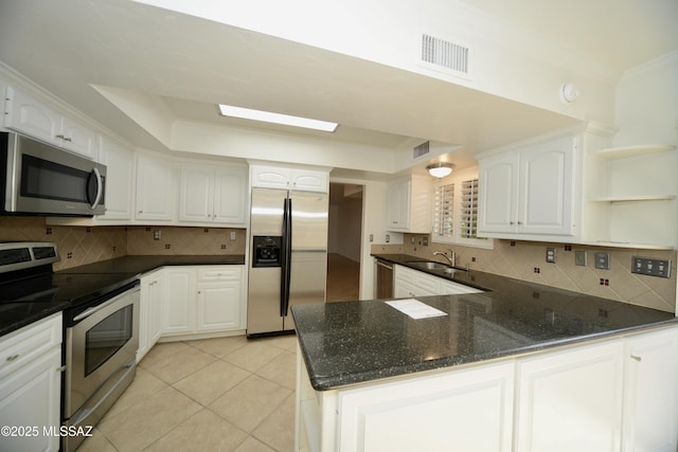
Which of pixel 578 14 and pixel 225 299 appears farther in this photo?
pixel 225 299

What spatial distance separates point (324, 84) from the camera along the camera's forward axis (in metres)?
1.29

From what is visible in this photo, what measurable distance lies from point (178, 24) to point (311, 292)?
2.65 meters

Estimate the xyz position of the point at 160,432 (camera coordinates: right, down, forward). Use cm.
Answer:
(-116, 135, 156)

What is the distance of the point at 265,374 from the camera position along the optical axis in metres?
2.20

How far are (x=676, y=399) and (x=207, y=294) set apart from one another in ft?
12.3

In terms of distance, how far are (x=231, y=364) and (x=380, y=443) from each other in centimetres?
205

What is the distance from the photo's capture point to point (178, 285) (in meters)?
2.68

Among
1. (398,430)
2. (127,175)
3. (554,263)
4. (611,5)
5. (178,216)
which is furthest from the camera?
(178,216)

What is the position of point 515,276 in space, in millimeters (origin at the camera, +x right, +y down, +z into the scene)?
(1716, 495, 2326)

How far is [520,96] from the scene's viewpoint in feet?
4.51

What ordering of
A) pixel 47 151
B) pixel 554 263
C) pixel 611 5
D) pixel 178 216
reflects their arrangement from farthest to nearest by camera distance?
pixel 178 216 > pixel 554 263 > pixel 47 151 > pixel 611 5

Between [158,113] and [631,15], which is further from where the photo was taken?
[158,113]

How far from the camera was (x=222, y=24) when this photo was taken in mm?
923

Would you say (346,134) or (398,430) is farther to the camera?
(346,134)

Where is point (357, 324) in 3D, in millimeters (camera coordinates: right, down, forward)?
(87, 463, 1123)

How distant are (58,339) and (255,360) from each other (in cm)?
151

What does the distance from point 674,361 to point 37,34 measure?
359cm

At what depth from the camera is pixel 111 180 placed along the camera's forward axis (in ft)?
7.16

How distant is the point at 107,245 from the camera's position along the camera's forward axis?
2623 mm

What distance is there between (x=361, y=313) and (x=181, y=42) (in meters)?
1.51

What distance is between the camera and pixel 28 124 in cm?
140

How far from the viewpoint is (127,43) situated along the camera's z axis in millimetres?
1053
